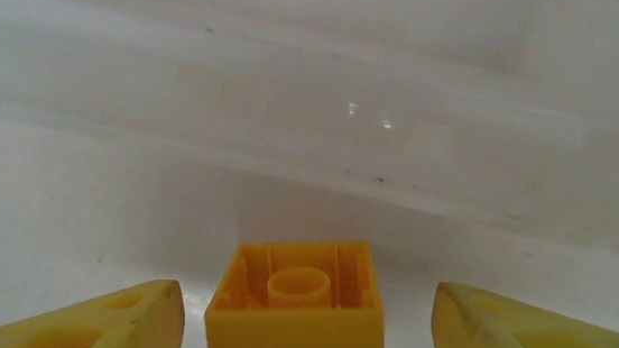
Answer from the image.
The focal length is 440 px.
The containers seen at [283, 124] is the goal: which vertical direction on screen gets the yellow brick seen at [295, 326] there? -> Up
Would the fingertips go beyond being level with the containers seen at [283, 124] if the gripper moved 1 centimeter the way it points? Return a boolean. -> False
